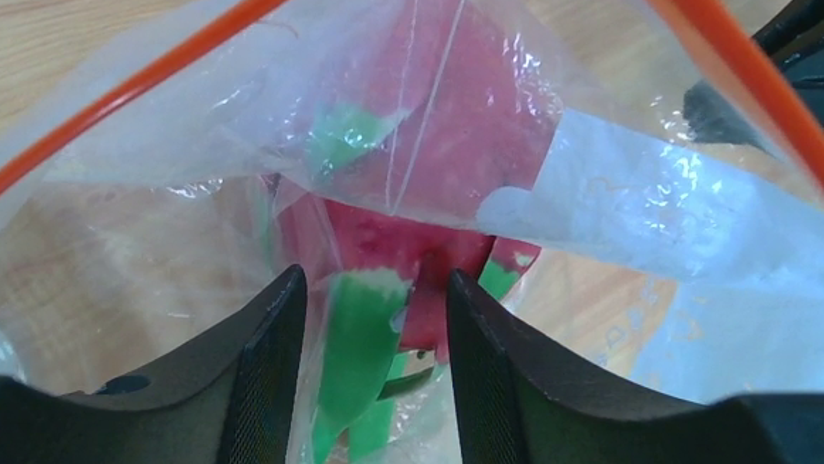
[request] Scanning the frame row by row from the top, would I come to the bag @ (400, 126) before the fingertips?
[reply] Yes.
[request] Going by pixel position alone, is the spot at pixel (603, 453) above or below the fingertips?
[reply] Below.
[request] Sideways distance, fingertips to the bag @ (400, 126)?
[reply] Right by 0.7 centimeters.
